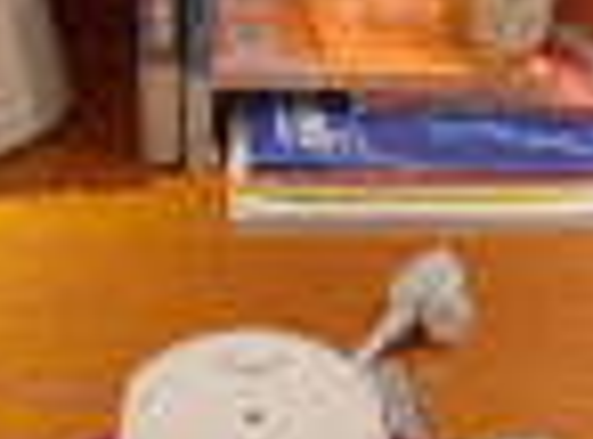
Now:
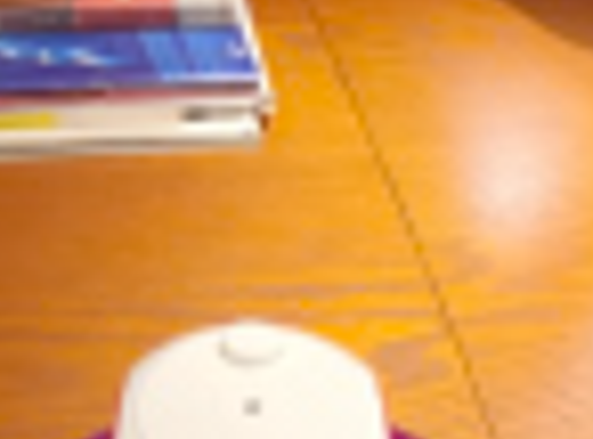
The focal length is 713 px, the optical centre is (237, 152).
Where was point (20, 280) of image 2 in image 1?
out of view
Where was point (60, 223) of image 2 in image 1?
out of view
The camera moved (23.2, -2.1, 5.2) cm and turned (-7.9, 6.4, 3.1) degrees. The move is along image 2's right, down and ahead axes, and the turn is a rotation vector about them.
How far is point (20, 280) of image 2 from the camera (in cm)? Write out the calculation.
Match in image 1: out of view, so can't triangulate
Depth ≈ 28.1 cm
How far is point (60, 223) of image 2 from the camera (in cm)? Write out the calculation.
Match in image 1: out of view, so can't triangulate
Depth ≈ 30.8 cm
